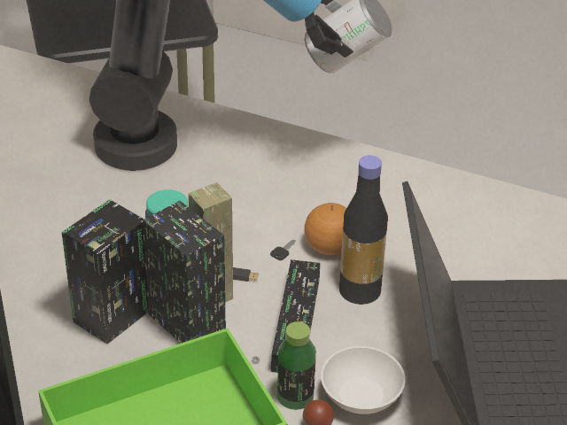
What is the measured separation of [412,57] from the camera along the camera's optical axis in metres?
3.804

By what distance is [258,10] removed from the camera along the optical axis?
3.833 metres

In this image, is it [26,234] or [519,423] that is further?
[26,234]

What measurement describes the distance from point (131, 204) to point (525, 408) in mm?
683

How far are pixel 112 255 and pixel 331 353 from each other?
0.326 meters

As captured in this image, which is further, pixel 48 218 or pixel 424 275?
pixel 48 218

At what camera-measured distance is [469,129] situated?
3528mm

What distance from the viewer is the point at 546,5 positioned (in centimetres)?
405.3

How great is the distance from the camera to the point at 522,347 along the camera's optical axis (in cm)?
168.7

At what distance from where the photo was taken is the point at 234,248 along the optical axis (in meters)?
1.848

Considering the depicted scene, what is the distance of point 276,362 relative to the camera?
1.647m

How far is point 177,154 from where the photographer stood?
201.9 cm

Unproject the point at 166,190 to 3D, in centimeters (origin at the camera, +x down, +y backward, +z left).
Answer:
(-3.0, -173.4, 16.2)

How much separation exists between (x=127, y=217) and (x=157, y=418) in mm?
264

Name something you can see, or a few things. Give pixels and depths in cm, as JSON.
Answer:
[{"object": "ball", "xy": [318, 413], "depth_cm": 156.1}, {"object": "laptop", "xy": [493, 338], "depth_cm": 169.8}]

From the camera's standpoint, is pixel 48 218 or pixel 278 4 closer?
pixel 278 4

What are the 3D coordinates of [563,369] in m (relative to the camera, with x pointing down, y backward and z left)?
(0.208, -1.658, -0.372)

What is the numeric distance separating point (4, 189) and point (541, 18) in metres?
2.477
